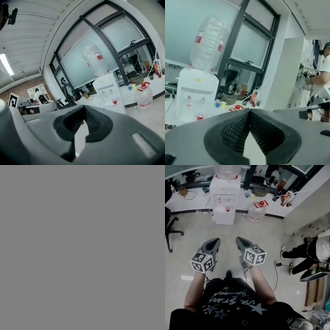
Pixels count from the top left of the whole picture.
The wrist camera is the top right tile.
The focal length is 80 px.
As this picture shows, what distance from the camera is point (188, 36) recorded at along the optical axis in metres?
0.837

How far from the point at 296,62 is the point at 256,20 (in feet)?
3.565

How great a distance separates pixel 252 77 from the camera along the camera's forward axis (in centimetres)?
191.9

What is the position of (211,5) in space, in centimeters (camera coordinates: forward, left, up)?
(82.8, 56.8, 115.6)

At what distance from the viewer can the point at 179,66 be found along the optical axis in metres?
1.035

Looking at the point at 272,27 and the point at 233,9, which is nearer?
the point at 233,9

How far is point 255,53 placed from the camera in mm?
1552

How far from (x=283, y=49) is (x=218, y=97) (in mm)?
1534

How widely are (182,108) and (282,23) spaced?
2.343m

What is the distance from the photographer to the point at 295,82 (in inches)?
47.65

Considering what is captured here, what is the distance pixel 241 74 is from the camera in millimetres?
1764

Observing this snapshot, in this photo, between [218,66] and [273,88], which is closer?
[218,66]

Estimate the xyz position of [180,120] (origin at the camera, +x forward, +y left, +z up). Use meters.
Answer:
(0.529, 0.554, -0.335)

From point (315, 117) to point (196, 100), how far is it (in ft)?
2.417

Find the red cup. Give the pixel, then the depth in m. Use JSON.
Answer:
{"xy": [200, 116], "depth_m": 0.606}

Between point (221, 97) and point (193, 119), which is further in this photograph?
point (221, 97)

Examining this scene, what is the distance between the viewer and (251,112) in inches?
4.15

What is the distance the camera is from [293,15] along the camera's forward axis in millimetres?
1507
